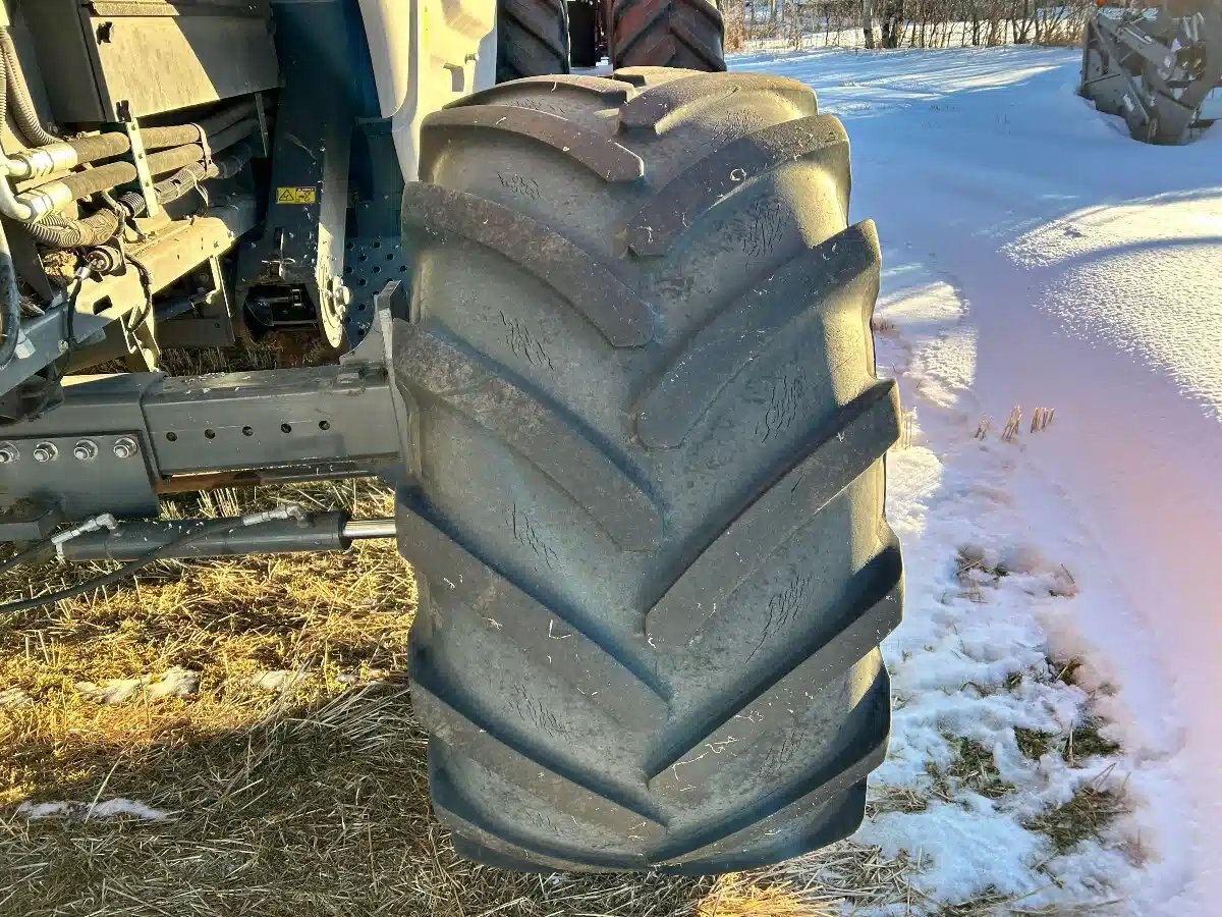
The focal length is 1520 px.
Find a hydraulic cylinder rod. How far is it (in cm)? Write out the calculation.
Pixel: (226, 537)
Edges: (62, 546), (392, 530)
Size in pixels = sqrt((392 - 62)^2 + (546 - 530)^2) = 330 px
Real size ≈ 66.3 cm
Distance = focal length * real size / size in pixels = 1520 * 66.3 / 330 = 305.4 cm
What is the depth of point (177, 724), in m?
3.57
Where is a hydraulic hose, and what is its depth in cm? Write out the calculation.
Pixel: (127, 170)
Edges: (0, 202), (257, 126)
Size in pixels = sqrt((257 - 0)^2 + (202 - 126)^2) = 268 px
Real size ≈ 48.4 cm
Distance = focal length * real size / size in pixels = 1520 * 48.4 / 268 = 274.5 cm
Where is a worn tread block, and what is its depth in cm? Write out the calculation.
Pixel: (540, 132)
Edges: (428, 117), (641, 159)
Size in pixels = sqrt((641 - 428)^2 + (159 - 117)^2) = 217 px
Real size ≈ 35.7 cm
Distance = focal length * real size / size in pixels = 1520 * 35.7 / 217 = 250.1 cm
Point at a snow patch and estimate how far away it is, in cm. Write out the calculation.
Pixel: (91, 809)
Edges: (17, 809), (170, 813)
Size in pixels = sqrt((170 - 17)^2 + (813 - 809)^2) = 153 px
Real size ≈ 33.3 cm
Distance = focal length * real size / size in pixels = 1520 * 33.3 / 153 = 330.8 cm
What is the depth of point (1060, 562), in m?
4.00
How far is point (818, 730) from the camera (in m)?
2.50
